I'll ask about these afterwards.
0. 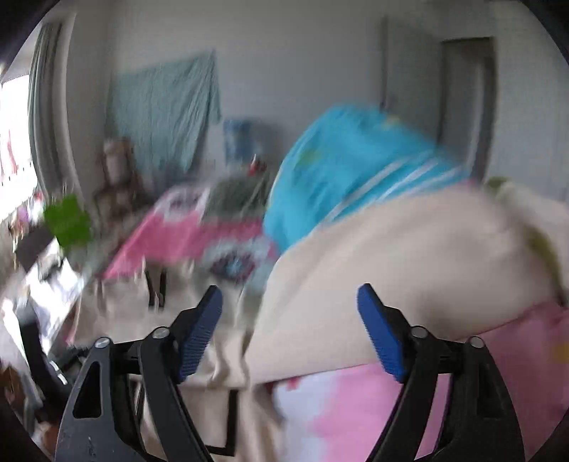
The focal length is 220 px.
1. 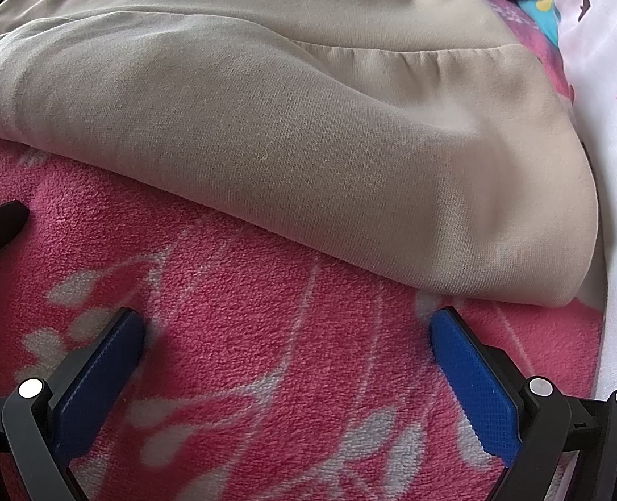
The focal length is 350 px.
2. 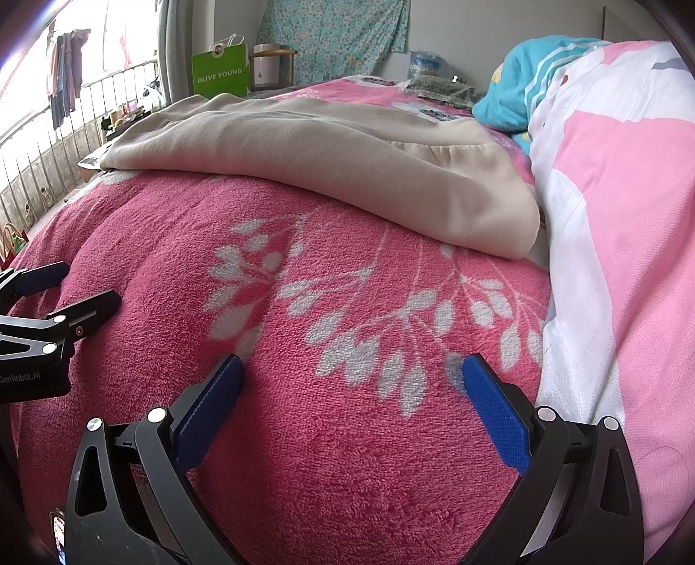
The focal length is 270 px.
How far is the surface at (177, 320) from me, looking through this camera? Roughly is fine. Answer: roughly 11 centimeters
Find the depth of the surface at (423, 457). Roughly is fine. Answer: roughly 9 centimeters
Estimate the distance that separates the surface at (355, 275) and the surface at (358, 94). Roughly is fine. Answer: roughly 64 centimeters
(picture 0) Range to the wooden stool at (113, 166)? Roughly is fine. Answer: roughly 144 centimeters
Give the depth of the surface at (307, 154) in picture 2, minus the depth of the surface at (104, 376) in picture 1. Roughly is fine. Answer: 8 centimeters
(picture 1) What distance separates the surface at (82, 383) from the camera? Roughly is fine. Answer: roughly 7 centimeters
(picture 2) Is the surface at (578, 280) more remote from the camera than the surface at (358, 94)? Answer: no
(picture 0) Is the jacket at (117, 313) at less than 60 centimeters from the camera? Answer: yes
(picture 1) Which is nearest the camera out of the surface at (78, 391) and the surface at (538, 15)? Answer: the surface at (78, 391)
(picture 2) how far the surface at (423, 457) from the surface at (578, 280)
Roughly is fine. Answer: roughly 12 centimeters
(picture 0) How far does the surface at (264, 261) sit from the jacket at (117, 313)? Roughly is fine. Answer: roughly 38 centimeters
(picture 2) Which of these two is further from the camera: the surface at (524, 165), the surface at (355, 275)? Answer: the surface at (524, 165)
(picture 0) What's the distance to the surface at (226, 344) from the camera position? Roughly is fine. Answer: roughly 31 centimeters
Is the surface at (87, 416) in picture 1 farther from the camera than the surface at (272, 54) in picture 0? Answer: no
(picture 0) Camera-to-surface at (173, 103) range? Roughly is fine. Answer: roughly 140 centimeters
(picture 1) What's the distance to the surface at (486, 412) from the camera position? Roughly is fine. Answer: roughly 7 centimeters
